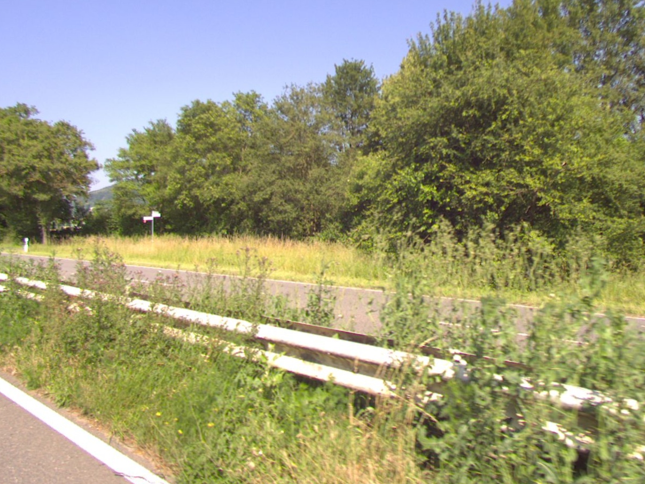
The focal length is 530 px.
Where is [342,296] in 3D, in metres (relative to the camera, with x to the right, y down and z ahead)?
(0.51, 1.28, 13.12)

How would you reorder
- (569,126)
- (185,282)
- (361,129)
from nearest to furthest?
(569,126) → (185,282) → (361,129)

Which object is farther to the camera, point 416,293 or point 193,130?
point 193,130

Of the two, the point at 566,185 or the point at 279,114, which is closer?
the point at 566,185

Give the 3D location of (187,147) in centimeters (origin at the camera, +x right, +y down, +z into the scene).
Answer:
(-1035, -712, 4185)

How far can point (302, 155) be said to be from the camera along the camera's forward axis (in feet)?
119

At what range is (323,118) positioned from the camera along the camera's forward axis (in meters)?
34.1

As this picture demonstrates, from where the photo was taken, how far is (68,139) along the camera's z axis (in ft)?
167

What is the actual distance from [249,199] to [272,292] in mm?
30612

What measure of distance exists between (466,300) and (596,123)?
582 centimetres

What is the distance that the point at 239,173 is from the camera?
45285 mm

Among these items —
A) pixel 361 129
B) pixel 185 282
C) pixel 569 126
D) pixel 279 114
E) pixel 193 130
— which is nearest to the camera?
pixel 569 126

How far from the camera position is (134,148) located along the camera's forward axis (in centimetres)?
5002

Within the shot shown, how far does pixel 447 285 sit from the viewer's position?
15188mm

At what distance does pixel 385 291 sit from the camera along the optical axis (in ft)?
47.8

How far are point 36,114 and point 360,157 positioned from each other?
123 ft

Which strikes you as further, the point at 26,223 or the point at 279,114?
the point at 26,223

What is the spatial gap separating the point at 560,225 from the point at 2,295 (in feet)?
40.2

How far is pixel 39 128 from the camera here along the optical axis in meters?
51.4

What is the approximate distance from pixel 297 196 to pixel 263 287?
75.1 ft

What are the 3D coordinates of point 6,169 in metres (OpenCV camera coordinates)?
(-25.69, -5.79, 45.63)

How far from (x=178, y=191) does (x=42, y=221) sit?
1525cm

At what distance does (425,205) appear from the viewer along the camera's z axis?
16.5m
